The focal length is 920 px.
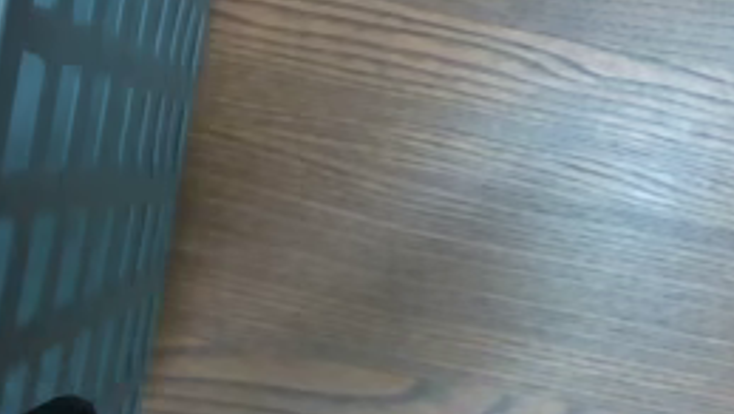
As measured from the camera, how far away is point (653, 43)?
40.5 cm

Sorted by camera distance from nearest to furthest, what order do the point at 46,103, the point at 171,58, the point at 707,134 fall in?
the point at 46,103, the point at 171,58, the point at 707,134

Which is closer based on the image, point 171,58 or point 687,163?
point 171,58

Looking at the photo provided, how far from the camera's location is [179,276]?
0.434 metres

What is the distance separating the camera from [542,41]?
41.2cm

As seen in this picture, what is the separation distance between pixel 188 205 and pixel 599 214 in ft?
0.595

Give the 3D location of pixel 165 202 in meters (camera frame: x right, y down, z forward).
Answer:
(-0.077, -0.003, 0.396)

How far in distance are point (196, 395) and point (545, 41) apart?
21.9 centimetres

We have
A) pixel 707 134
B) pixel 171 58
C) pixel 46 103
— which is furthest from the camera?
pixel 707 134

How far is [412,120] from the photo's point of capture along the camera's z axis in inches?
16.53

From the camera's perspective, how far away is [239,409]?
1.422 ft

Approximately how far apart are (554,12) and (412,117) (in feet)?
0.264

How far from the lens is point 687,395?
40.9 cm

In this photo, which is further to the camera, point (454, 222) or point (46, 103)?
point (454, 222)

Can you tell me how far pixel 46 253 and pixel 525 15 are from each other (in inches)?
9.51

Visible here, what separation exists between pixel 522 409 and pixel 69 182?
23.7 cm

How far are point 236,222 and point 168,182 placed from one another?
4.6cm

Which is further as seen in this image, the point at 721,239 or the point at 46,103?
the point at 721,239

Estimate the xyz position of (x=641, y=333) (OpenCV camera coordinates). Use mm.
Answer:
(125, 58, 410)

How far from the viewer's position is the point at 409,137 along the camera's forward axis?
0.420 m

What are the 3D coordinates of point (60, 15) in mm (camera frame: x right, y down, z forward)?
(-67, -44, 225)

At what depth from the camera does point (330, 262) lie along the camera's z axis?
42.7 centimetres

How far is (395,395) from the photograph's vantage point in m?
0.425
